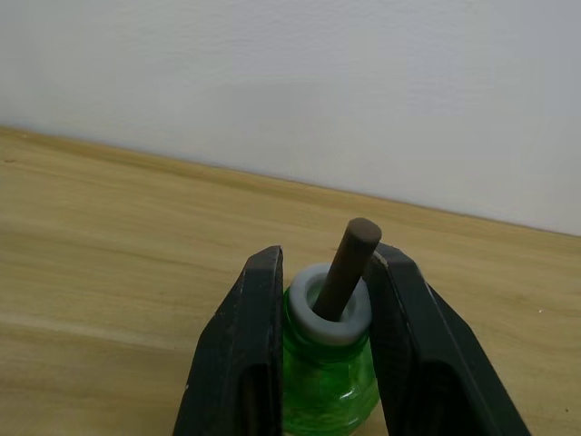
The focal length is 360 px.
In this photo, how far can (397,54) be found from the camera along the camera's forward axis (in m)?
0.219

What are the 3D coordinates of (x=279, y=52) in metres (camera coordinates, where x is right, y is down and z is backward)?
(-0.007, -0.106, -0.222)

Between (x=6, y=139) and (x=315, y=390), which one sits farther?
(x=6, y=139)

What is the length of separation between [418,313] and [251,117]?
0.212 m

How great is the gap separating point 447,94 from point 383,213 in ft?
0.312

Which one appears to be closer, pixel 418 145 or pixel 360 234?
pixel 360 234

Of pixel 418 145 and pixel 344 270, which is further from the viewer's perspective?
pixel 418 145

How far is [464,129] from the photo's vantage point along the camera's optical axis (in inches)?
9.82

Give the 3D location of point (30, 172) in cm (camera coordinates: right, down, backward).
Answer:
(-17.2, -3.1, -22.8)

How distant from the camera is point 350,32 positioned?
212 millimetres

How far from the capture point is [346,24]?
0.209 metres

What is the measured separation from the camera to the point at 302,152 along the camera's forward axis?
0.267 metres

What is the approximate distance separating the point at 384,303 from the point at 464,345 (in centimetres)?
1.8

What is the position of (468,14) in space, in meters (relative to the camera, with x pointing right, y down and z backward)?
(0.104, -0.120, -0.202)

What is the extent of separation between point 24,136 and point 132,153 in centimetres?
7.8

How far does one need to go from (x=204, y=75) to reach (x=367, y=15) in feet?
0.361

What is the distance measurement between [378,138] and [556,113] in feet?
0.399

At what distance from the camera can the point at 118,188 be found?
0.762ft

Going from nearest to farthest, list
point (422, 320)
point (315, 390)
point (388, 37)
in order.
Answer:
point (422, 320), point (315, 390), point (388, 37)

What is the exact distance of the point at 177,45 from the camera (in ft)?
0.731

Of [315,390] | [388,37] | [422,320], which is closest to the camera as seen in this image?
[422,320]

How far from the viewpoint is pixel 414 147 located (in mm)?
261

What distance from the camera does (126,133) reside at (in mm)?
261
